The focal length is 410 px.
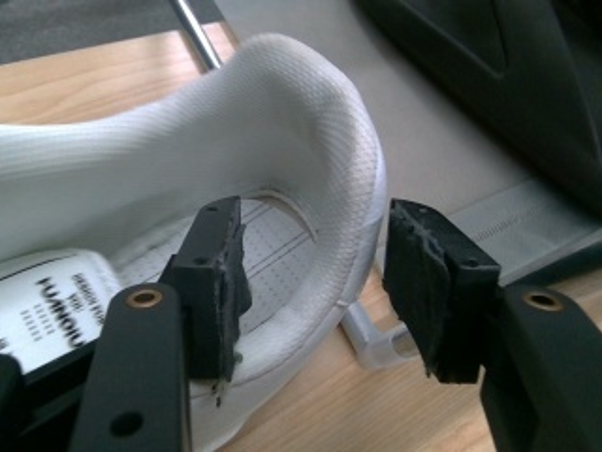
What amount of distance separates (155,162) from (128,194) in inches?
0.64

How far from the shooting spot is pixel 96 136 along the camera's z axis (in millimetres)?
124

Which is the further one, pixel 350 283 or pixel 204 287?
pixel 350 283

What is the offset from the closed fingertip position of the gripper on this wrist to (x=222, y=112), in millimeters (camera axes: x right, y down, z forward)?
(-30, -47, 28)

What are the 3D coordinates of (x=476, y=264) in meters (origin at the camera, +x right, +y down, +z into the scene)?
(0.033, 0.007, 0.078)

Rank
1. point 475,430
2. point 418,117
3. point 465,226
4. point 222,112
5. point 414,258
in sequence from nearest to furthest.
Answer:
point 414,258 < point 222,112 < point 475,430 < point 465,226 < point 418,117

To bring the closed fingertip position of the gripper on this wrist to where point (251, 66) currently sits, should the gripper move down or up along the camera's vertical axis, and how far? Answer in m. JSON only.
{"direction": "up", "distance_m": 0.059}

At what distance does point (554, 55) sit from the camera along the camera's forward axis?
8.00 inches

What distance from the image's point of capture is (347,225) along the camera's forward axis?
0.313 ft

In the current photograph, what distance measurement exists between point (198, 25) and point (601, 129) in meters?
0.22

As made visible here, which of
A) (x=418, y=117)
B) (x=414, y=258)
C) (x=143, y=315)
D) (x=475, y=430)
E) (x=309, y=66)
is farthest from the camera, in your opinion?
(x=418, y=117)

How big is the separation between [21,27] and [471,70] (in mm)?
1020

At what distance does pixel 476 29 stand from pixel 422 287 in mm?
196

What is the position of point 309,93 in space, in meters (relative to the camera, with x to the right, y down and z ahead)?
(0.002, -0.037, 0.114)

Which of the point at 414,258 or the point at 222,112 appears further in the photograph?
the point at 222,112

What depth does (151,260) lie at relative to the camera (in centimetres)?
16.5

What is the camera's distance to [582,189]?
0.689 feet

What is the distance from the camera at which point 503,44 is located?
21.7 centimetres

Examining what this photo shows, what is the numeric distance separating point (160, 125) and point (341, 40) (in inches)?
6.22

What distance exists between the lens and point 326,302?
94mm

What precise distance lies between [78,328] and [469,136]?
216 mm

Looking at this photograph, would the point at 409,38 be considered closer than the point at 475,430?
No

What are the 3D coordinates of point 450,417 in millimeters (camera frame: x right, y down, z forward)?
(61, 78, 171)

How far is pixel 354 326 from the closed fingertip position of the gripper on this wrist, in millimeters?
67

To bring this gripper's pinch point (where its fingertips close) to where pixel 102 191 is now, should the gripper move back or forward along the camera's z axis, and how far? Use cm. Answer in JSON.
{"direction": "forward", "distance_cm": 2.2}

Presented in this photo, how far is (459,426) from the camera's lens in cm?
17.0

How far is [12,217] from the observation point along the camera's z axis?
12.1 centimetres
